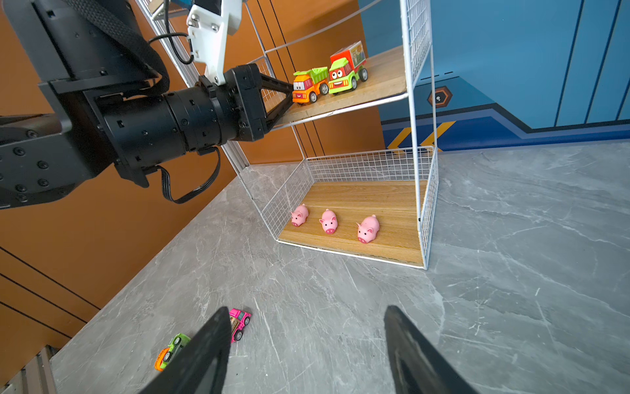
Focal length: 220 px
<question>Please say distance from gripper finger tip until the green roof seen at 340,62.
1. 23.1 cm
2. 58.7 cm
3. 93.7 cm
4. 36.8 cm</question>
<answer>1</answer>
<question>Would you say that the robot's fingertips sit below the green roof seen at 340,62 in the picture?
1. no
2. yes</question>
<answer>2</answer>
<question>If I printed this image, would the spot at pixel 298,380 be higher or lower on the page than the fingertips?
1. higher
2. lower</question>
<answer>2</answer>
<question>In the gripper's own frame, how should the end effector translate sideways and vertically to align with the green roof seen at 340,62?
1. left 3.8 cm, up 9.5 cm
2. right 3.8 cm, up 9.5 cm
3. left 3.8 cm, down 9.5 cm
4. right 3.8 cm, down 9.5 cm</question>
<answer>2</answer>
